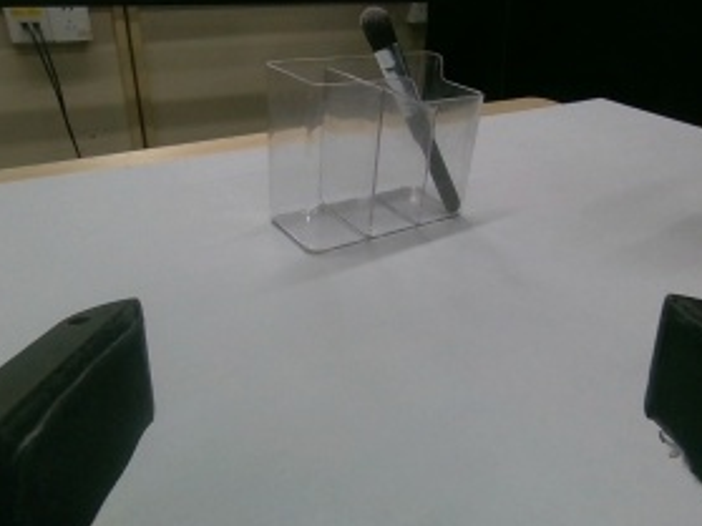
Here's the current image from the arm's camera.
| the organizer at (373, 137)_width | 13cm. |
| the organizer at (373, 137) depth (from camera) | 31cm. |
